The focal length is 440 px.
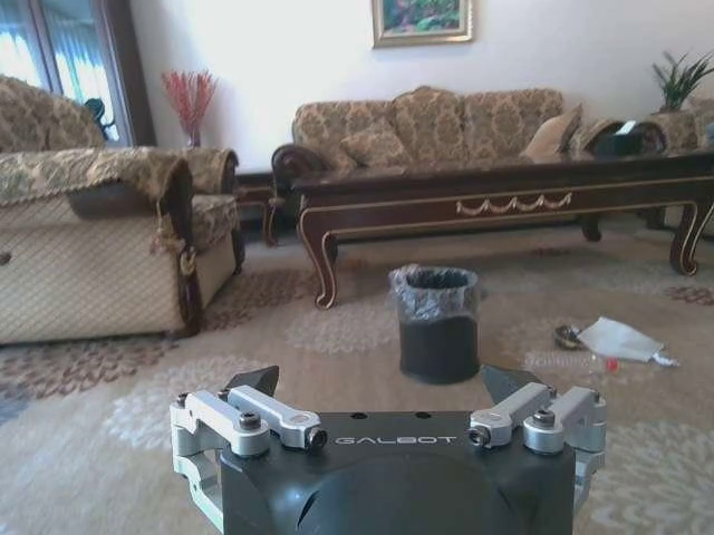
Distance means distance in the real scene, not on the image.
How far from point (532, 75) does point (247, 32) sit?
2.281 metres

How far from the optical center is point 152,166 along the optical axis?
1.304 metres

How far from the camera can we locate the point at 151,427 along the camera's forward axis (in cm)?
107.0

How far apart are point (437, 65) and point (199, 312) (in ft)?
9.392

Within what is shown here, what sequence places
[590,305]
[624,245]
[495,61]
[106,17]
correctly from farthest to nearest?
[495,61], [106,17], [624,245], [590,305]

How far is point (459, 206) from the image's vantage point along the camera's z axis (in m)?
1.696

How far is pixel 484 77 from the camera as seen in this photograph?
3.525 meters

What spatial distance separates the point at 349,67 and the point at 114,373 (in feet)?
9.648

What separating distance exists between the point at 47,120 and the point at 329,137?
6.075 feet

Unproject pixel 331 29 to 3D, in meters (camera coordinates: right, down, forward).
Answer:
(-0.207, -1.884, 3.368)

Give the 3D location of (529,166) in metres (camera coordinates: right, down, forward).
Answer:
(0.636, -0.400, 1.635)

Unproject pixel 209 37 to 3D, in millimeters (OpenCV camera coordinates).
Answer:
(-1143, -1810, 3337)

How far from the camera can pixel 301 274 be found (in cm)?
229.8

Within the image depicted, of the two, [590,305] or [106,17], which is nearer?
[590,305]

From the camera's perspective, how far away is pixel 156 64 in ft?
11.049

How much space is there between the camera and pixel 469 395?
1103 millimetres

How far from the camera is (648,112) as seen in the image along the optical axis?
3.597 meters

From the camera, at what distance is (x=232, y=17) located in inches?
130.14

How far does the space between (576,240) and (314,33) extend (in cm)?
244.9

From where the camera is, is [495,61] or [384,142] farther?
[495,61]

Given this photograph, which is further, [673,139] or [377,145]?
[377,145]

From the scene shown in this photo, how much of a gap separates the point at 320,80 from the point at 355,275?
201.3 centimetres

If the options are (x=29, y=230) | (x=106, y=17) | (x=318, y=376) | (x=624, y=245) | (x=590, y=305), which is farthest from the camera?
(x=106, y=17)
